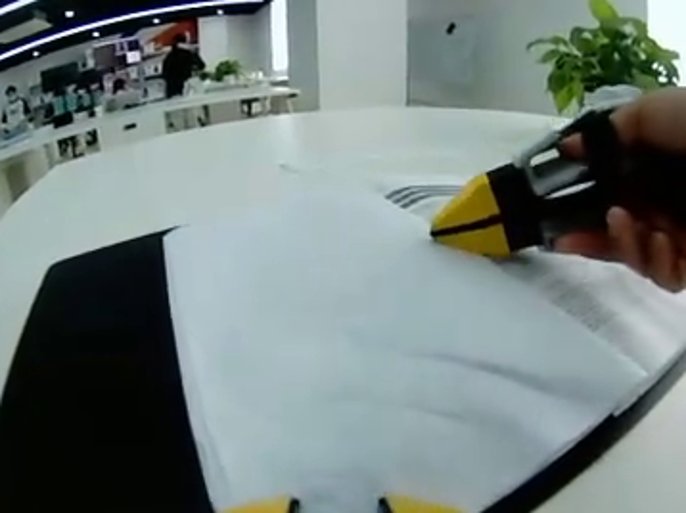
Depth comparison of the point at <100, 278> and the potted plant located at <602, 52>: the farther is the potted plant located at <602, 52>.
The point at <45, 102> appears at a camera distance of 4.03 metres.
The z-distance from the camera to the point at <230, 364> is 0.18 metres.
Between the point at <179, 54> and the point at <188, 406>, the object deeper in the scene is the point at <179, 54>.
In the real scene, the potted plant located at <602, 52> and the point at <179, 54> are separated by 4.27 metres, point to point.
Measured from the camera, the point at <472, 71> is 2.94 metres away.
